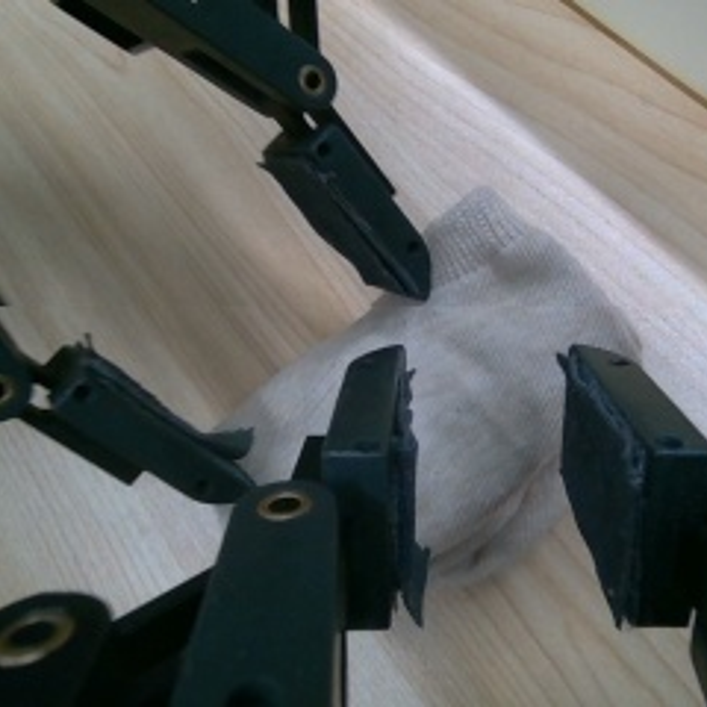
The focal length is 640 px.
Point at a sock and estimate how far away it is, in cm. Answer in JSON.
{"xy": [516, 304], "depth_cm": 11.6}
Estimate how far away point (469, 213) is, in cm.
11.3
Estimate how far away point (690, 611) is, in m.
0.074
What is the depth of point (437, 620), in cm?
14.3
